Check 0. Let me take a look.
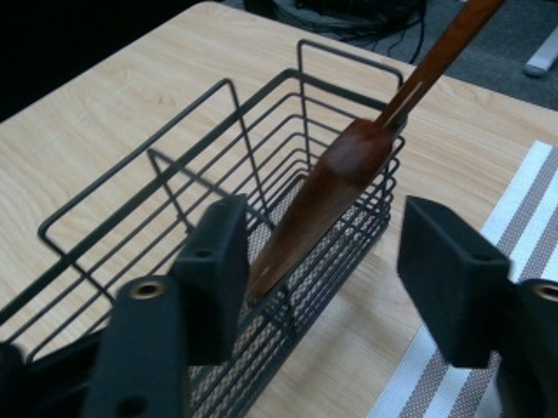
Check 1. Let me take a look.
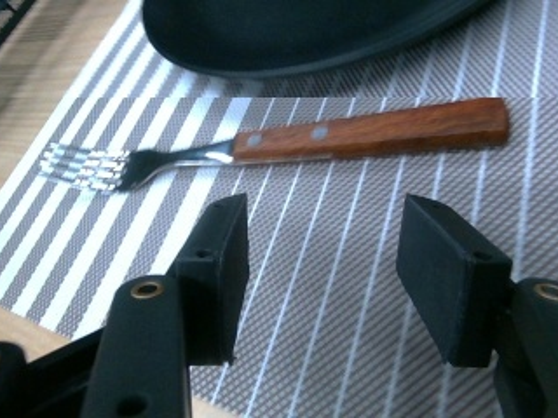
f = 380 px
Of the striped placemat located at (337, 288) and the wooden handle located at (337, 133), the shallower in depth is the striped placemat.
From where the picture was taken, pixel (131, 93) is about 22.6 centimeters away.
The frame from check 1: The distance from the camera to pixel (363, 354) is 11.3 centimeters.
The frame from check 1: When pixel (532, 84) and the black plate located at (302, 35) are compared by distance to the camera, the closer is pixel (532, 84).
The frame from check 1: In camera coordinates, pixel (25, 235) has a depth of 20.1 centimeters.
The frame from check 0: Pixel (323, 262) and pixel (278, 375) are 8.5 centimeters apart.
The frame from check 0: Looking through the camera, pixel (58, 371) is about 6.5 centimeters away.
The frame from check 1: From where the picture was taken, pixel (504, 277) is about 6.8 centimeters away.
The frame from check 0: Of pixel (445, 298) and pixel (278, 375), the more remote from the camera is pixel (278, 375).
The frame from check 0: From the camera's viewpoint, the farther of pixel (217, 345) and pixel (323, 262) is pixel (323, 262).
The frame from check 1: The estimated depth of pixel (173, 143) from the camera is 19.0 centimeters.
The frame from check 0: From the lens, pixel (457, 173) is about 32.5 centimeters away.
